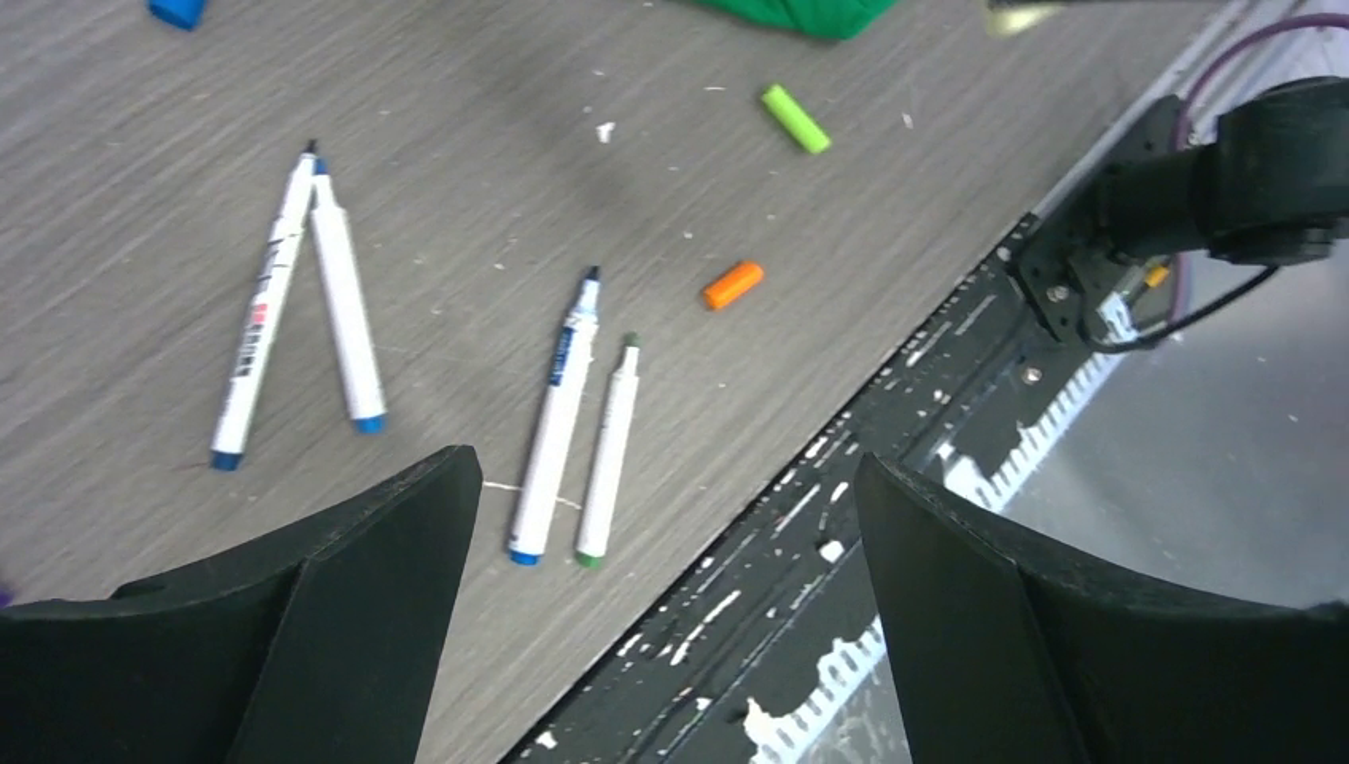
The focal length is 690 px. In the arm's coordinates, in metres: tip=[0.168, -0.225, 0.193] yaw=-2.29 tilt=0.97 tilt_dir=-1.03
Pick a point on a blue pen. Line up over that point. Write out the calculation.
Blue pen: at (554, 417)
Going straight down, the gripper lands at: (510, 436)
Error right in the picture ~ 0.018 m
Error up in the picture ~ 0.009 m
Picture right, in the arm's axes = (cos(yaw), sin(yaw)) = (cos(-2.29), sin(-2.29)) = (-0.659, -0.752)
Picture up, in the arm's axes = (-sin(yaw), cos(yaw)) = (0.752, -0.659)
Move = error right * picture right + error up * picture up = 0.018 * (-0.659, -0.752) + 0.009 * (0.752, -0.659) = (-0.005, -0.019) m
Target = tip + move = (0.168, -0.225) + (-0.005, -0.019) = (0.163, -0.244) m
Length of the move = sqrt((-0.005)**2 + (-0.019)**2) = 0.01965 m
Lined up already (within 0.02 m)? 0.01965 < 0.02, so yes
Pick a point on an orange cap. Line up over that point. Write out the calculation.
Orange cap: at (734, 285)
Going straight down, the gripper lands at: (510, 436)
Error right in the picture ~ 0.108 m
Error up in the picture ~ 0.074 m
Picture right, in the arm's axes = (cos(yaw), sin(yaw)) = (cos(-2.29), sin(-2.29)) = (-0.659, -0.752)
Picture up, in the arm's axes = (-sin(yaw), cos(yaw)) = (0.752, -0.659)
Move = error right * picture right + error up * picture up = 0.108 * (-0.659, -0.752) + 0.074 * (0.752, -0.659) = (-0.016, -0.130) m
Target = tip + move = (0.168, -0.225) + (-0.016, -0.130) = (0.152, -0.355) m
Length of the move = sqrt((-0.016)**2 + (-0.130)**2) = 0.131 m
Lined up already (within 0.02 m)? 0.131 >= 0.02, so no
